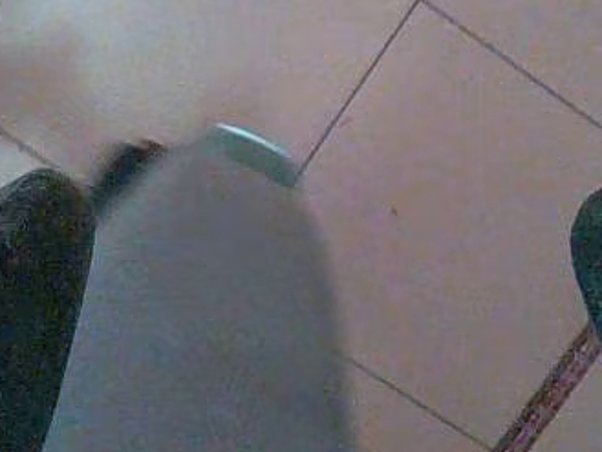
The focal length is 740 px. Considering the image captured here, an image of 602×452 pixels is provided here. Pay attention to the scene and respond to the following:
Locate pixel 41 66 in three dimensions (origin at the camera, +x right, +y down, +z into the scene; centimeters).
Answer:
(-22.0, -13.5, 60.4)

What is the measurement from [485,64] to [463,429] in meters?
0.34

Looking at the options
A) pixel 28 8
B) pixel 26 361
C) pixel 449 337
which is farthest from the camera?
pixel 449 337

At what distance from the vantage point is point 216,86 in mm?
625

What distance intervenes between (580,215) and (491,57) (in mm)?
575

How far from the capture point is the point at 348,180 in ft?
2.15

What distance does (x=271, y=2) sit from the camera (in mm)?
617

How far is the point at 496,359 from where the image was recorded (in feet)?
2.29

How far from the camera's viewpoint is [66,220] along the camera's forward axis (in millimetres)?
89

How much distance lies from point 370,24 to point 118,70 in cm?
22.1

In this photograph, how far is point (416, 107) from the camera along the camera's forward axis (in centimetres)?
64.6

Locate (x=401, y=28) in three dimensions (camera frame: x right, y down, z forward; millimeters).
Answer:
(88, -173, 633)

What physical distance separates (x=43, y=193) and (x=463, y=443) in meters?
0.68

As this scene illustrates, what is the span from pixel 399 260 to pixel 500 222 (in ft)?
0.32

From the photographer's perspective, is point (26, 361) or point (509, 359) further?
point (509, 359)

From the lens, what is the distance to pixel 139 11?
0.60 m

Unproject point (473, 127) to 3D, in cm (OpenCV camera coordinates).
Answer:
(15.2, -8.8, 65.3)

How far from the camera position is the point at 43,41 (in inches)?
23.63

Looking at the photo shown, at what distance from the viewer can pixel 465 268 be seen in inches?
26.58

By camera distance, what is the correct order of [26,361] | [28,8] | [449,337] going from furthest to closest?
[449,337]
[28,8]
[26,361]

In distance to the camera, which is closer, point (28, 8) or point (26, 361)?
point (26, 361)

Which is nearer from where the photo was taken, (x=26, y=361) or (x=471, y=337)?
(x=26, y=361)
